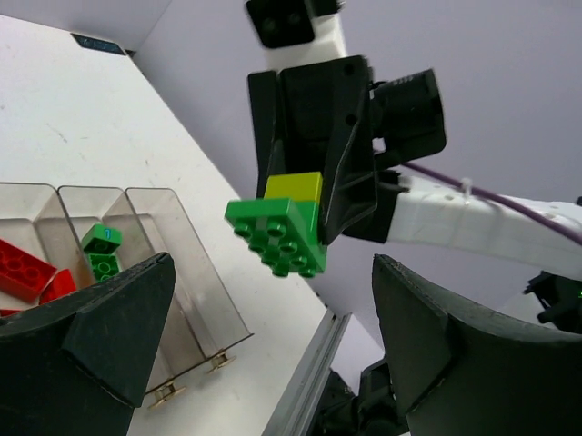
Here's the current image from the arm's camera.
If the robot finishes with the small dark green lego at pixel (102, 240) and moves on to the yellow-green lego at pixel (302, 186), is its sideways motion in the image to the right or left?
right
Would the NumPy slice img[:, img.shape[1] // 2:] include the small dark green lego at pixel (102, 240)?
no
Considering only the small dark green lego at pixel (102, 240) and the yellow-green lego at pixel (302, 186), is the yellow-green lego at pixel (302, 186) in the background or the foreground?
the foreground
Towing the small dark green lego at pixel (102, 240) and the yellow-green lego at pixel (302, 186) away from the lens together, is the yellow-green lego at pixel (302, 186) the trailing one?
yes
